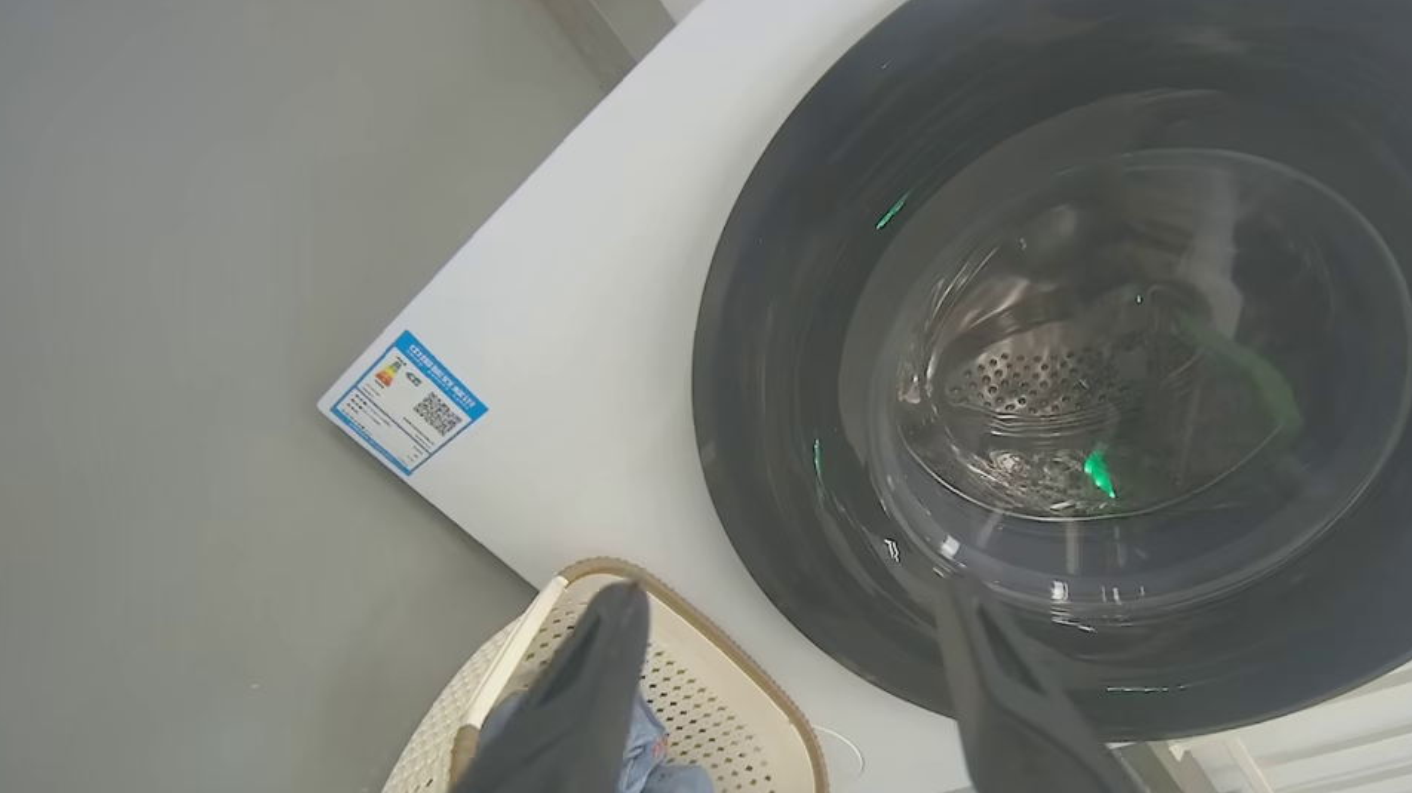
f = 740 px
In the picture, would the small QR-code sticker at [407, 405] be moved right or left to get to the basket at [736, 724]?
Right
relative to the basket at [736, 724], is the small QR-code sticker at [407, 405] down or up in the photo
Up
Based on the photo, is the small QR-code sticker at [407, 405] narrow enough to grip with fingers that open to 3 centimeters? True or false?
False
